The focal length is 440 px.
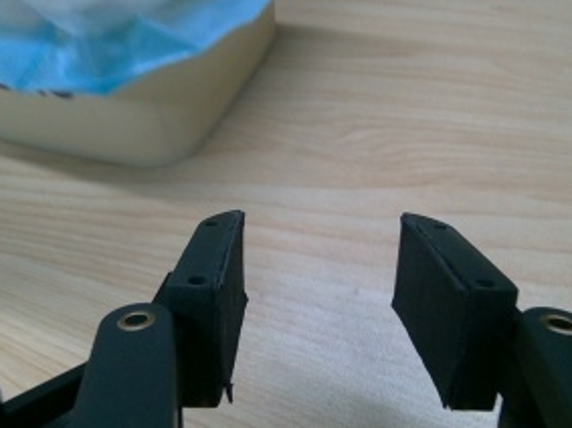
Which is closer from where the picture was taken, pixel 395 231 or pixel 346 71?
pixel 395 231

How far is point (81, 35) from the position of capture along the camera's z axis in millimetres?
114

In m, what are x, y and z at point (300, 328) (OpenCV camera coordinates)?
(0.005, 0.039, 0.149)

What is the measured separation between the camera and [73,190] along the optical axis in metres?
0.20

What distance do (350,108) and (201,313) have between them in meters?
0.17

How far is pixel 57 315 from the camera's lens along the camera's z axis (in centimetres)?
15.9

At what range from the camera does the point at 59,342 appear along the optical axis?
0.500 feet

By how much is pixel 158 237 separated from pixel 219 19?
86 millimetres

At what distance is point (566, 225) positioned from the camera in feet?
0.55

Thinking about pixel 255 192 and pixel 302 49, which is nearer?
pixel 255 192

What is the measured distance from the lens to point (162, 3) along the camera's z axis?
13.1 centimetres

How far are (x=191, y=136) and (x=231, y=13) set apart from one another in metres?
0.06

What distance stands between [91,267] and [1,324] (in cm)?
3.6

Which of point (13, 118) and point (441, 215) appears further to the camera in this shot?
point (13, 118)

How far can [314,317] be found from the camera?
0.494ft

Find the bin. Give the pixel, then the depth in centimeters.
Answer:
[130,128], 18.5 centimeters

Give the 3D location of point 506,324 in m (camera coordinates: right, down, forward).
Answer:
(0.036, 0.018, 0.071)

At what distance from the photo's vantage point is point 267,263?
0.17 m
